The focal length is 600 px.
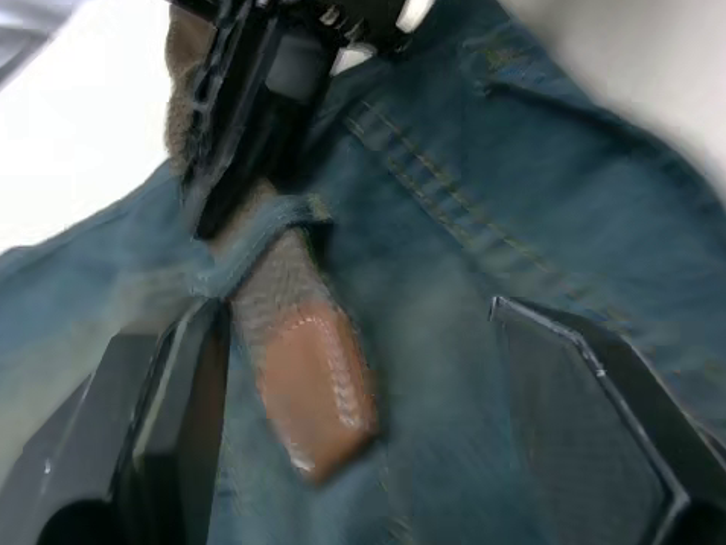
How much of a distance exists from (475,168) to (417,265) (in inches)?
1.34

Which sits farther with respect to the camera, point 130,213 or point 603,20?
point 130,213

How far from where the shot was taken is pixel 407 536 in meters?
0.126

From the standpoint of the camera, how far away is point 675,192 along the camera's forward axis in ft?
0.466

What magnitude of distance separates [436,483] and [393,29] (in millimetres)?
140

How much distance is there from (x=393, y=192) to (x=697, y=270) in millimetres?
87

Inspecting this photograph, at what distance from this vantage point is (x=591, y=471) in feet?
0.229

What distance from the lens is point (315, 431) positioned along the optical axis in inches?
5.87

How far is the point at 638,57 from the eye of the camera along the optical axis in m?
0.171

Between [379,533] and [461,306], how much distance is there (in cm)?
5.8

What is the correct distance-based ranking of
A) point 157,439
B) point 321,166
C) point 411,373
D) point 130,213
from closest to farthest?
point 157,439, point 411,373, point 321,166, point 130,213

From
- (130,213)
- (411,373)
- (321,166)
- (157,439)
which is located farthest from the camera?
(130,213)

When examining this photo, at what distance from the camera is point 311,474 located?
0.147 m

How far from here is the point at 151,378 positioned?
0.065 metres

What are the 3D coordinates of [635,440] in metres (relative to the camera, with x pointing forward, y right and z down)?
(0.063, 0.028, 0.017)

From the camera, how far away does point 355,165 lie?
0.201m

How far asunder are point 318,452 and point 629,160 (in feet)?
0.346

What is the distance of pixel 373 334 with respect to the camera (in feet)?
0.533

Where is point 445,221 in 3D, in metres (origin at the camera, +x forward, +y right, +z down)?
(0.172, 0.023, -0.014)

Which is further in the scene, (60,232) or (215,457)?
(60,232)

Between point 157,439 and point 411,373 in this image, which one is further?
point 411,373

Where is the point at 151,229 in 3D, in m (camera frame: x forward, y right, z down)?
(0.265, -0.096, -0.020)
